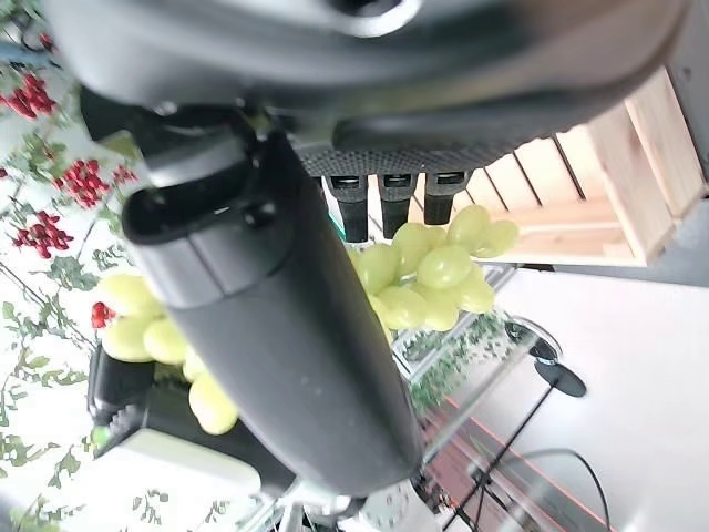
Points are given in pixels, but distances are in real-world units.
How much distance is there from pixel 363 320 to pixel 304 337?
0.63 inches

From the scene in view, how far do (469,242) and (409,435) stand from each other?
0.289 ft

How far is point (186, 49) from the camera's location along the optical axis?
0.042 meters

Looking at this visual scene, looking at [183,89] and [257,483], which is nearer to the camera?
[183,89]

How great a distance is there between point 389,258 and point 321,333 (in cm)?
8.4

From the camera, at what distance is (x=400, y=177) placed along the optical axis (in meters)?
0.129

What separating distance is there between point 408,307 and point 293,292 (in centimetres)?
8.3

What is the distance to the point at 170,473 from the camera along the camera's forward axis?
0.165m

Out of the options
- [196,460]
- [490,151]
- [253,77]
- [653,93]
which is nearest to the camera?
[253,77]

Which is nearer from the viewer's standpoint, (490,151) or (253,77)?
(253,77)

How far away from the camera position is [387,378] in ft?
0.279

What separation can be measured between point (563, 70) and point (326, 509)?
0.271 m

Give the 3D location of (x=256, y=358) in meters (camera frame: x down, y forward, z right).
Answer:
(0.017, 0.068, -0.020)

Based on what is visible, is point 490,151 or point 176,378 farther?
point 176,378

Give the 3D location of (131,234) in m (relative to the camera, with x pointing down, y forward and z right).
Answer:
(-0.007, 0.055, -0.037)

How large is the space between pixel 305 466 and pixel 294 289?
52 mm

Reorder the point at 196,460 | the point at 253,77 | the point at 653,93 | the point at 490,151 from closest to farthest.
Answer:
the point at 253,77 → the point at 490,151 → the point at 196,460 → the point at 653,93

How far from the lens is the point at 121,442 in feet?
0.534

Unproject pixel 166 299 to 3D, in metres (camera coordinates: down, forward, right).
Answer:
(0.004, 0.061, -0.034)

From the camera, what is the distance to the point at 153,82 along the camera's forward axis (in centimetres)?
4.6

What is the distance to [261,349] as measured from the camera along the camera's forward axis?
2.64 inches

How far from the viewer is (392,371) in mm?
89

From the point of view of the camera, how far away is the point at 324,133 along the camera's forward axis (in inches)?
2.44
